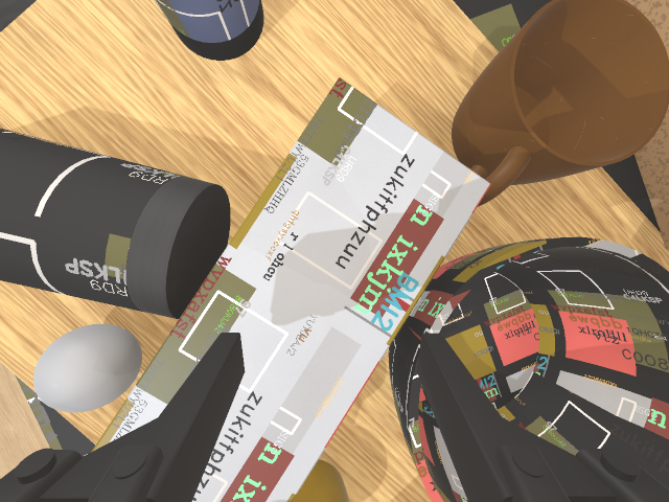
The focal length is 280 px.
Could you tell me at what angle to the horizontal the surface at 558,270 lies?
~79°

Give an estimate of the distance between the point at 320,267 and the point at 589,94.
~19 cm

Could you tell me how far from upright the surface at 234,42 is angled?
~1°

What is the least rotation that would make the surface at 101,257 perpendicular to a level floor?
~77°

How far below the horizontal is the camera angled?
~85°

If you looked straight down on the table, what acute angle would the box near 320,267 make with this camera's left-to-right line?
~57°

